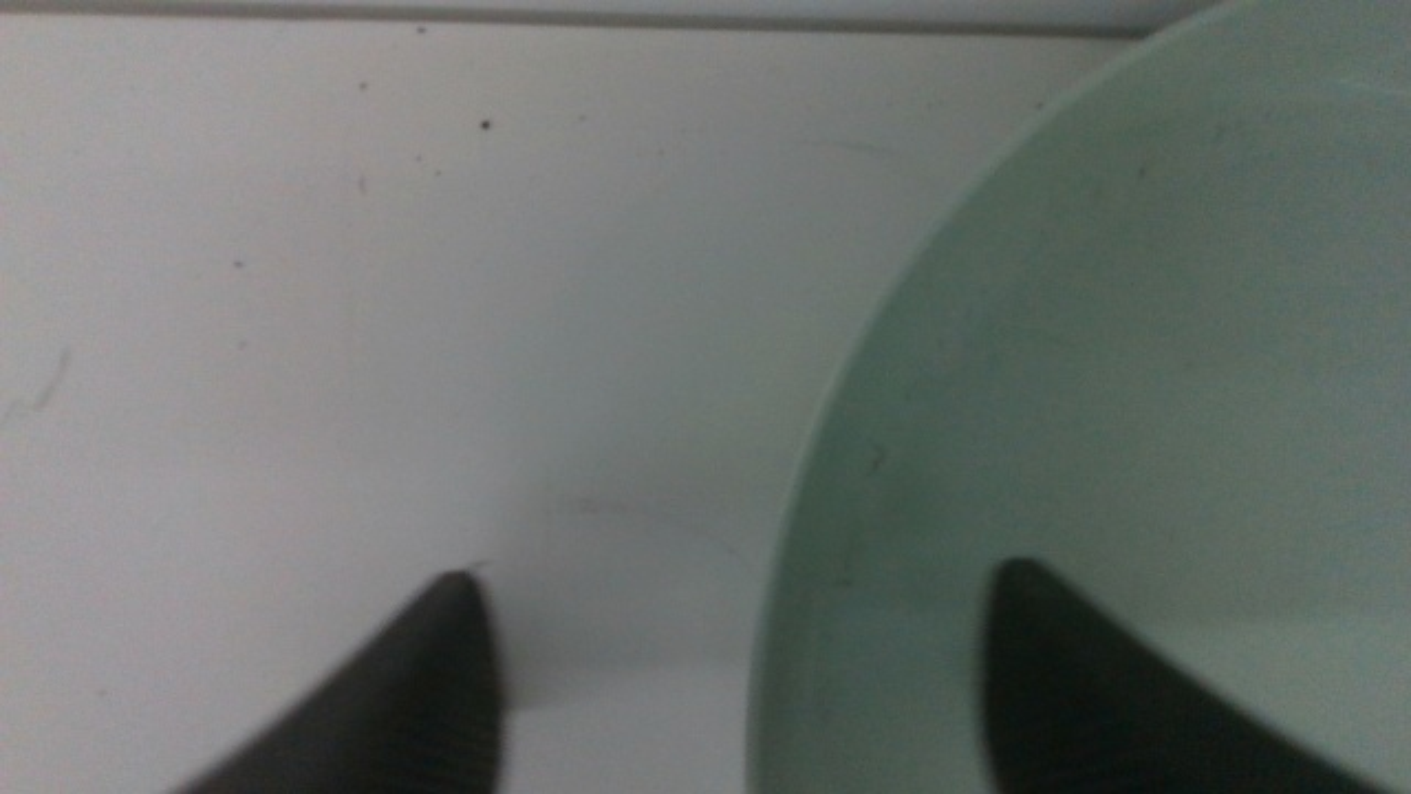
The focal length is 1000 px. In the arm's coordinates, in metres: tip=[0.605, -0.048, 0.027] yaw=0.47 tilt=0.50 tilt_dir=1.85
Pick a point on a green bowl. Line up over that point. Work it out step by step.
Green bowl: at (1125, 398)
Where the gripper would land: (733, 627)
Gap right in the picture ≈ 0.057 m
Gap up in the picture ≈ 0.030 m
Picture right, in the arm's axes = (cos(yaw), sin(yaw)) = (cos(0.47), sin(0.47)) = (0.892, 0.453)
Picture up, in the arm's axes = (-sin(yaw), cos(yaw)) = (-0.453, 0.892)
Move = gap right × picture right + gap up × picture up = 0.057 × (0.892, 0.453) + 0.030 × (-0.453, 0.892) = (0.037, 0.053) m
Target = tip + move = (0.605, -0.048) + (0.037, 0.053) = (0.642, 0.005) m
Distance to move = √(0.037² + 0.053²) = 0.065 m
Lined up to begin with (within 0.02 m)? 0.065 ≥ 0.02, so no
